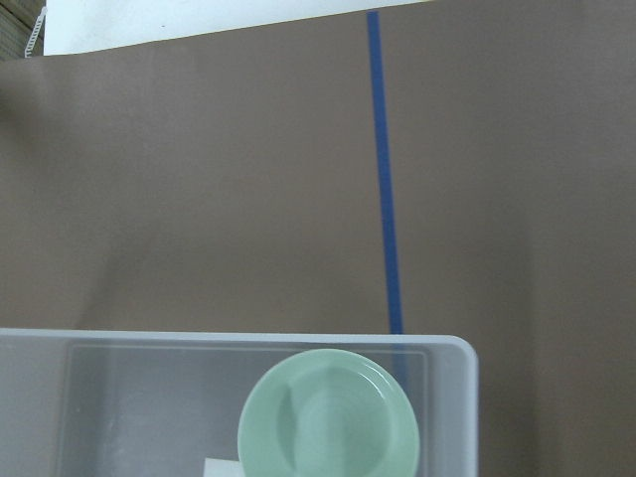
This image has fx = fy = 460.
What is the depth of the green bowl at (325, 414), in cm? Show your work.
Physical span: about 12.1 cm
Edge pixels: (242, 412), (412, 412)
Span in the image = 412 - 242 = 170 px
Distance from the camera = focal length * physical span / span in the image = 460 * 12.1 / 170 = 32.7 cm
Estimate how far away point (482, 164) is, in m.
0.344
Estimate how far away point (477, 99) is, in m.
0.352
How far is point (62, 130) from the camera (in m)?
0.408
